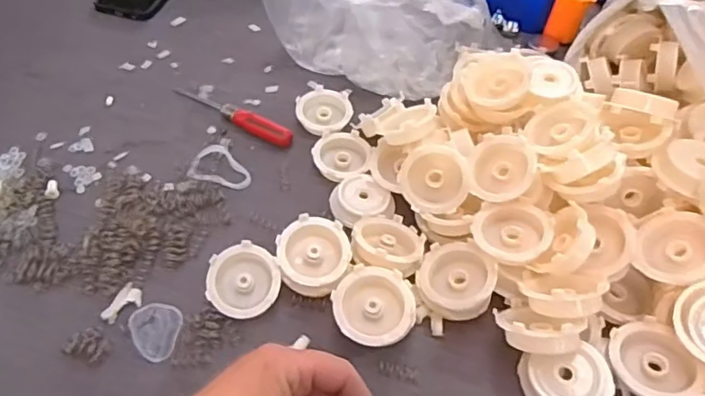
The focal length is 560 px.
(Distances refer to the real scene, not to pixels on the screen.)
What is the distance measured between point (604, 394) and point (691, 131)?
0.756 ft

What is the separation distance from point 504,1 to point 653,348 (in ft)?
1.37

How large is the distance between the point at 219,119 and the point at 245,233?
137mm

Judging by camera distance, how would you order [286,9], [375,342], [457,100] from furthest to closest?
[286,9] → [457,100] → [375,342]

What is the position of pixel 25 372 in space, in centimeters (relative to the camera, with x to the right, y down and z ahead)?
(-22.5, 11.9, 37.9)

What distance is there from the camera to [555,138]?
0.46 m

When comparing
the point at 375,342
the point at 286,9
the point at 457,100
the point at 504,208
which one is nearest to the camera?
the point at 375,342

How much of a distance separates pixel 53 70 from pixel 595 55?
56.0 cm

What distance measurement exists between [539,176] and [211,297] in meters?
0.26

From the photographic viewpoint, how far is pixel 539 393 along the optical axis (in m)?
0.40

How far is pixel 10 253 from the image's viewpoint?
428mm

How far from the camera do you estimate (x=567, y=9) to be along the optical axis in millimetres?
646

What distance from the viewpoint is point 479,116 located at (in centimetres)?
49.6

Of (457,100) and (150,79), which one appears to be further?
(150,79)

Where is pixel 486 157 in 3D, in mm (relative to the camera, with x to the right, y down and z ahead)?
(105, -35, 467)

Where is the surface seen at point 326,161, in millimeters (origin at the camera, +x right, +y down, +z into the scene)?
(-26, -35, 519)

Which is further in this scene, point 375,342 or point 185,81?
point 185,81

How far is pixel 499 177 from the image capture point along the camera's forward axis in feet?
1.50

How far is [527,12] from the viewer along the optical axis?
0.67m

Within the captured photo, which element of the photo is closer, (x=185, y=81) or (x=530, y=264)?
(x=530, y=264)

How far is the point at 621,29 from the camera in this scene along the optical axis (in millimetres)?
542

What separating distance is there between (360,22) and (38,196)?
1.093ft

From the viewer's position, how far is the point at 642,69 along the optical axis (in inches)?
21.04
